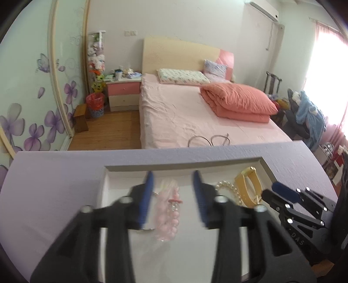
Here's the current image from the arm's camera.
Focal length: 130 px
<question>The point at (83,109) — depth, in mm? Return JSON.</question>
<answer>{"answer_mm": 1319}</answer>
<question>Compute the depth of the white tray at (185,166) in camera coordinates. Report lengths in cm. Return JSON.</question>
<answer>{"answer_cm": 22.7}</answer>
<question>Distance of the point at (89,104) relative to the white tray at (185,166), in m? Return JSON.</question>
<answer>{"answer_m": 1.716}</answer>
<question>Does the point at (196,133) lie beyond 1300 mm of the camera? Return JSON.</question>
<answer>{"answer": false}</answer>
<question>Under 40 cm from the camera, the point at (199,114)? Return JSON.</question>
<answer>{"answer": false}</answer>
